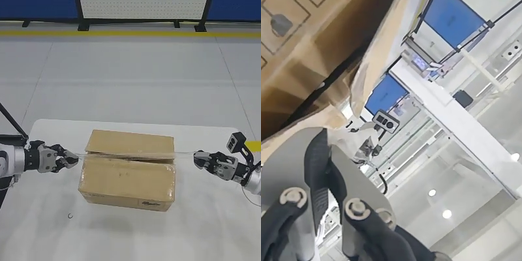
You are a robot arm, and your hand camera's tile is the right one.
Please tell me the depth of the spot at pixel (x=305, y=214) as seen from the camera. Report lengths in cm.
8.2 cm.
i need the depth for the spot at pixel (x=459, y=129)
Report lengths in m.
Maybe 5.659 m.
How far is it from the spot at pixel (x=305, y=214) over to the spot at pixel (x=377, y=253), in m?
0.030 m or so.
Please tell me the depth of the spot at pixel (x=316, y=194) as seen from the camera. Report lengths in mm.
104 mm, roughly.
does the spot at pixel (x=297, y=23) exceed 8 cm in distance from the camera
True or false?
true
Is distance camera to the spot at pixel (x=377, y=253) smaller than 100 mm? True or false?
true
